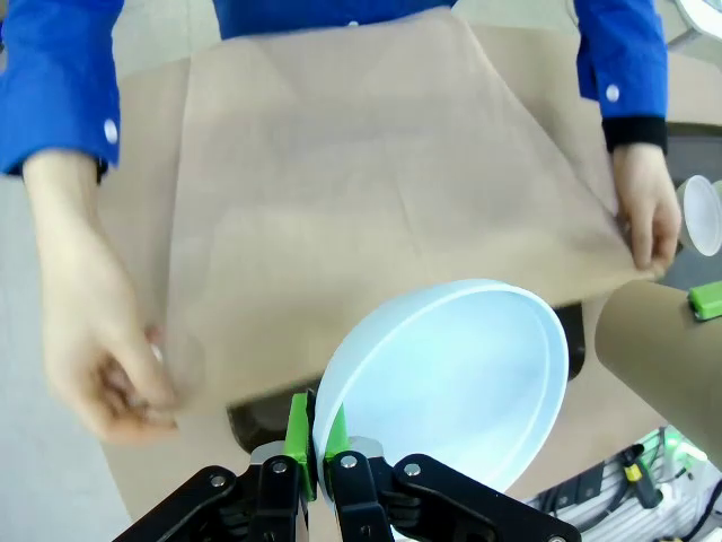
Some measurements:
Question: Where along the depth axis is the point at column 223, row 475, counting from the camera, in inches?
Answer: 3.8

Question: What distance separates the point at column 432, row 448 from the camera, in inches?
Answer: 6.5

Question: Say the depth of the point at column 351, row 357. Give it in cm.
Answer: 12.1

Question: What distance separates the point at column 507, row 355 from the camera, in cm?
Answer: 15.7

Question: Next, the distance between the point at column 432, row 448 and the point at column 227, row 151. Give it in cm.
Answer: 34.9

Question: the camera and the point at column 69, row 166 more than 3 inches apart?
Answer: Yes

